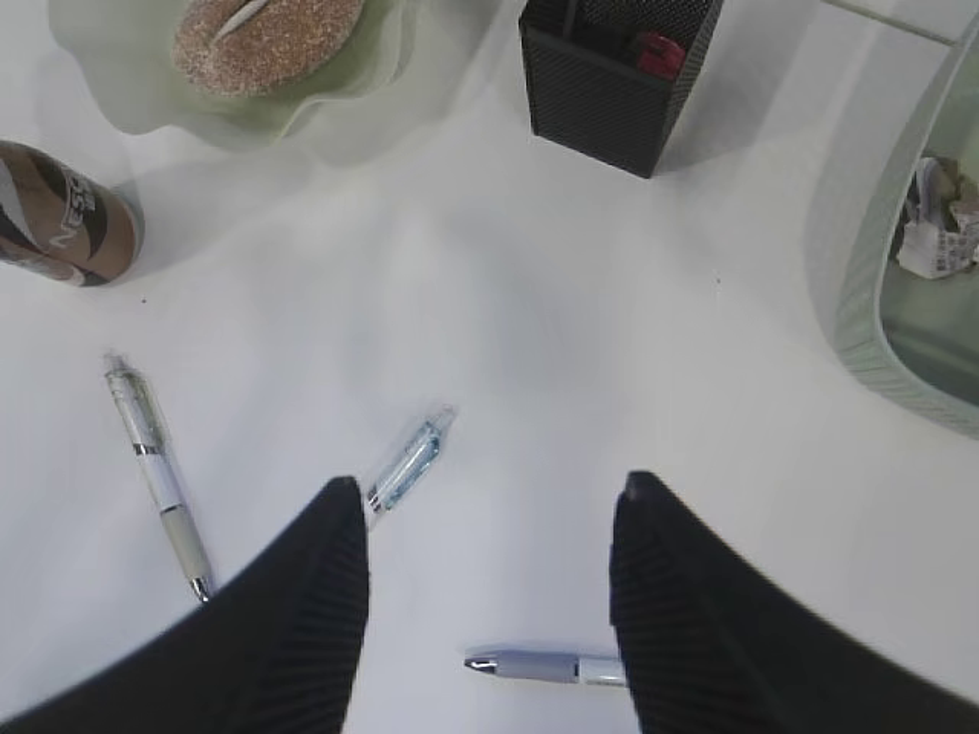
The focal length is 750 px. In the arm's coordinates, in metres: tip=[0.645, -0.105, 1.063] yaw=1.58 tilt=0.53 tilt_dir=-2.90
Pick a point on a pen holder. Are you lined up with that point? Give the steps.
Pen holder: pixel (597, 106)
Spot straight below the gripper: (546, 428)
Offset right in the picture ≈ 0.028 m
Offset up in the picture ≈ 0.154 m
Picture right, in the arm's axes = (cos(yaw), sin(yaw)) = (cos(1.58), sin(1.58)) = (-0.009, 1.000)
Picture up, in the arm's axes = (-sin(yaw), cos(yaw)) = (-1.000, -0.009)
Move = offset right × picture right + offset up × picture up = 0.028 × (-0.009, 1.000) + 0.154 × (-1.000, -0.009) = (-0.154, 0.027) m
New position = tip + move = (0.645, -0.105) + (-0.154, 0.027) = (0.491, -0.078) m
Length of the move = √((-0.154)² + 0.027²) = 0.156 m
Lined up (within 0.02 m)? 0.156 ≥ 0.02, so no
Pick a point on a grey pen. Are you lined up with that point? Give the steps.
Grey pen: pixel (130, 393)
Spot straight below the gripper: (546, 428)
Offset right in the picture ≈ -0.229 m
Offset up in the picture ≈ 0.020 m
Picture right, in the arm's axes = (cos(yaw), sin(yaw)) = (cos(1.58), sin(1.58)) = (-0.009, 1.000)
Picture up, in the arm's axes = (-sin(yaw), cos(yaw)) = (-1.000, -0.009)
Move = offset right × picture right + offset up × picture up = -0.229 × (-0.009, 1.000) + 0.020 × (-1.000, -0.009) = (-0.018, -0.229) m
New position = tip + move = (0.645, -0.105) + (-0.018, -0.229) = (0.627, -0.334) m
Length of the move = √((-0.018)² + (-0.229)²) = 0.230 m
Lined up (within 0.02 m)? 0.230 ≥ 0.02, so no
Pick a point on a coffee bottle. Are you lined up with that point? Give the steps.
Coffee bottle: pixel (69, 230)
Spot straight below the gripper: (546, 428)
Offset right in the picture ≈ -0.235 m
Offset up in the picture ≈ 0.102 m
Picture right, in the arm's axes = (cos(yaw), sin(yaw)) = (cos(1.58), sin(1.58)) = (-0.009, 1.000)
Picture up, in the arm's axes = (-sin(yaw), cos(yaw)) = (-1.000, -0.009)
Move = offset right × picture right + offset up × picture up = -0.235 × (-0.009, 1.000) + 0.102 × (-1.000, -0.009) = (-0.100, -0.236) m
New position = tip + move = (0.645, -0.105) + (-0.100, -0.236) = (0.545, -0.341) m
Length of the move = √((-0.100)² + (-0.236)²) = 0.256 m
Lined up (within 0.02 m)? 0.256 ≥ 0.02, so no
